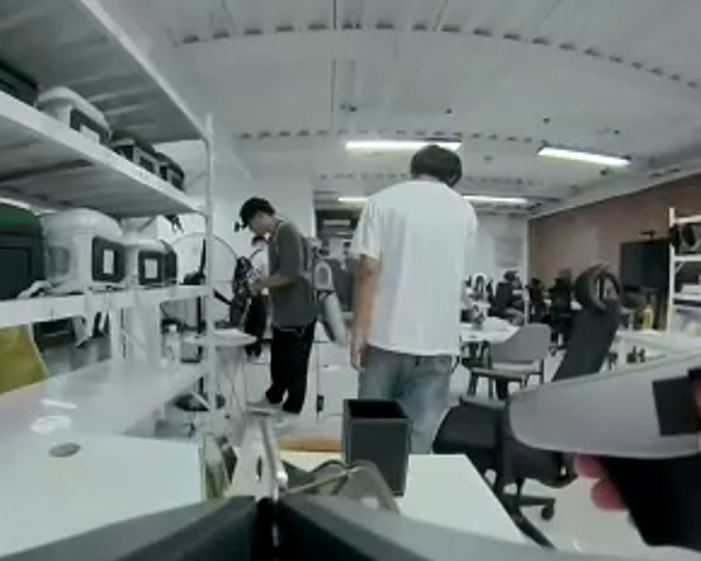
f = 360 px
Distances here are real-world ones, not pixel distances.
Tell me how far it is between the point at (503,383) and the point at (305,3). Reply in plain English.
Straight-line distance, the point at (503,383) to the point at (305,3): 2.56 meters.
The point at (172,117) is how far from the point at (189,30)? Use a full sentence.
A straight line from the point at (189,30) to the point at (172,117) would be 1.32 meters long.
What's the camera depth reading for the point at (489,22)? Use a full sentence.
From the lens, the point at (489,22) is about 2.42 meters away.
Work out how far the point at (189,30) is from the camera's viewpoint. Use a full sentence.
The point at (189,30) sits 2.24 meters from the camera.
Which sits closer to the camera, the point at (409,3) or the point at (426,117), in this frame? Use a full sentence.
Depth-wise, of the point at (409,3) and the point at (426,117), the nearer is the point at (409,3).
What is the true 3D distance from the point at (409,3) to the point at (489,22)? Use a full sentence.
Measured in 3D, the distance from the point at (409,3) to the point at (489,22) is 0.63 meters.
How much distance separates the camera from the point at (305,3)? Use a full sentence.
The camera is separated from the point at (305,3) by 2.16 meters.
